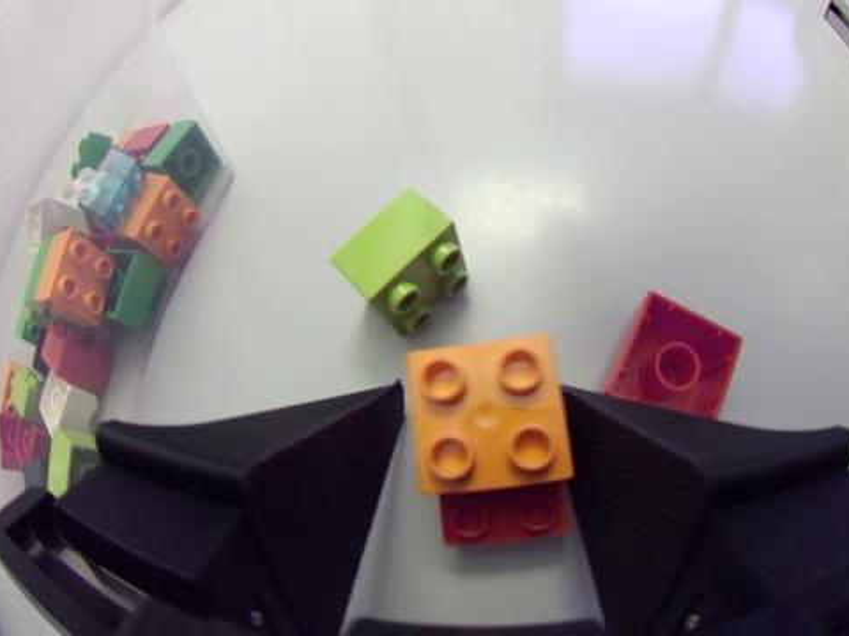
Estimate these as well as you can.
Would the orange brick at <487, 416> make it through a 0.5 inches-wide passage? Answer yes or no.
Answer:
no
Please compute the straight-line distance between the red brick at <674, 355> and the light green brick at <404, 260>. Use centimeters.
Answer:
~7.7 centimeters
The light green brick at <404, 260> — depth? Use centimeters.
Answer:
I'd say 10.4 centimeters.
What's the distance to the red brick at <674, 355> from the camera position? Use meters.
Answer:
Somewhere near 0.098 meters.
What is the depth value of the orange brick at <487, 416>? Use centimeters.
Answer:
I'd say 7.7 centimeters.
